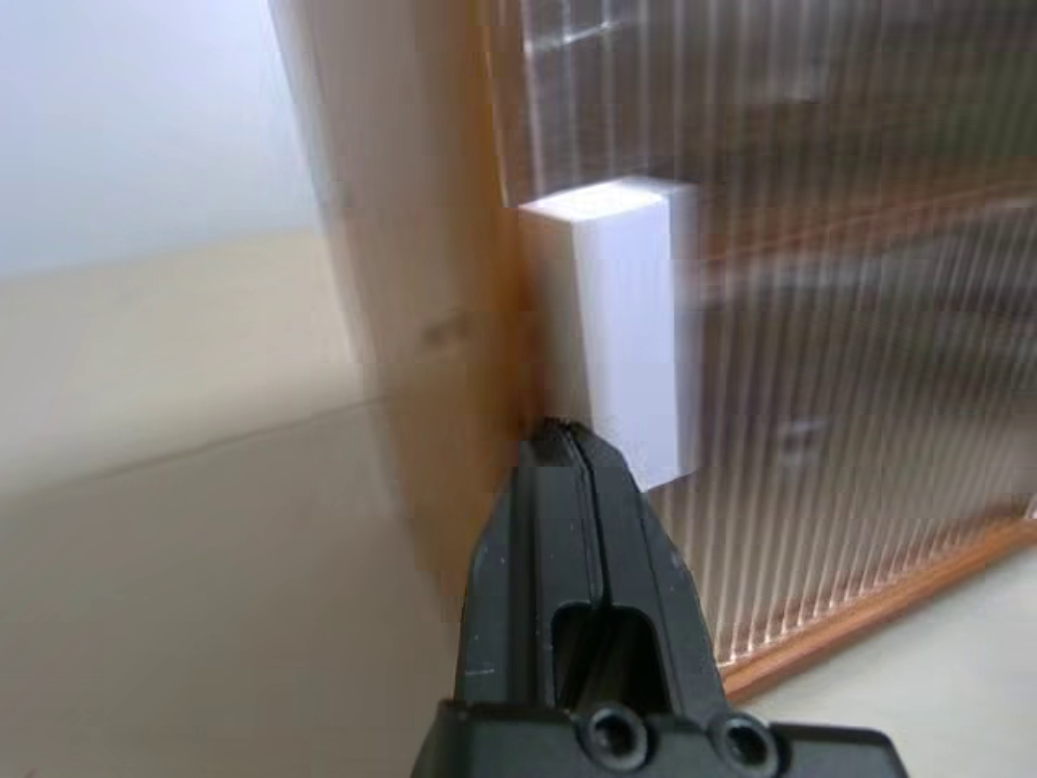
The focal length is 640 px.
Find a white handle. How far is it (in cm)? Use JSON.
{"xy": [624, 324], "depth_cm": 9.7}
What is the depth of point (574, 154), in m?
0.093
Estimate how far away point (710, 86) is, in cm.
9.5
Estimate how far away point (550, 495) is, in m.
0.081
